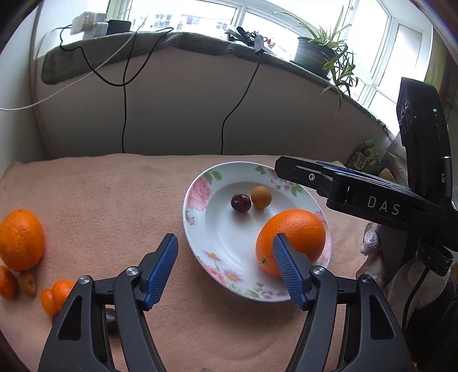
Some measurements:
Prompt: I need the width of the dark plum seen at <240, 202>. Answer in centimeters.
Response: 2.4

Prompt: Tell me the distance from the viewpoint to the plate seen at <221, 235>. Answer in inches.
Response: 7.2

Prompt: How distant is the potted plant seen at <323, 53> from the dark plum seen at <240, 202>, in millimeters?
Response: 484

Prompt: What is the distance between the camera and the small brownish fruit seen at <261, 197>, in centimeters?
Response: 21.1

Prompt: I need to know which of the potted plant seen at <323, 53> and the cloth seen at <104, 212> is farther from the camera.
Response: potted plant

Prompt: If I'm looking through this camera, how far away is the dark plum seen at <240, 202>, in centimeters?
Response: 20.2

